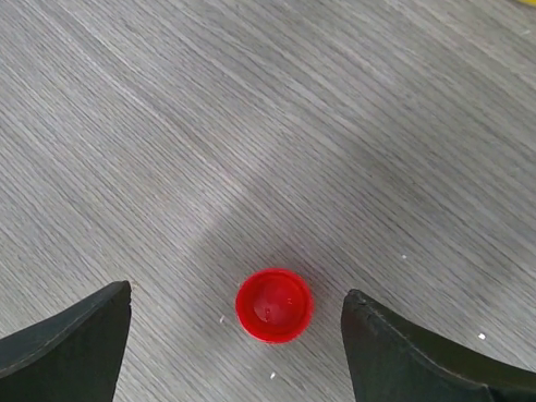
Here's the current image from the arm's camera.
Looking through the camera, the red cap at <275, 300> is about 18 cm away.
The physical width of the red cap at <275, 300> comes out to 3 cm.
